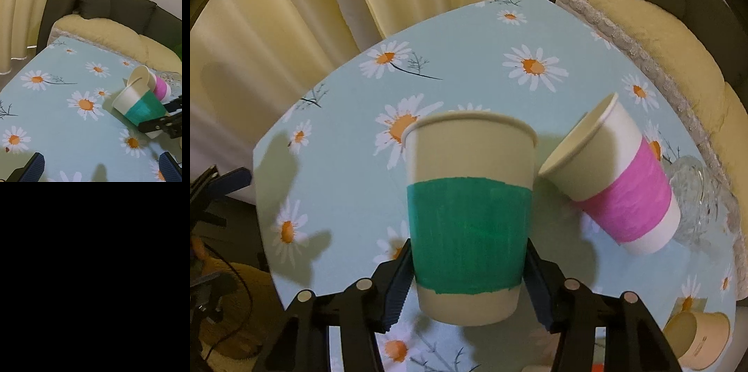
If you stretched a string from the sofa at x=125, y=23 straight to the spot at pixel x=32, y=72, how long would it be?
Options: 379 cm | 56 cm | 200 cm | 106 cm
106 cm
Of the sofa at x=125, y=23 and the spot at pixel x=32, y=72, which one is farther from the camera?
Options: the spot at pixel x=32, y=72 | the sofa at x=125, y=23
the sofa at x=125, y=23
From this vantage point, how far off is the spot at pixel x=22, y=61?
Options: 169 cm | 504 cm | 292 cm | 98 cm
98 cm
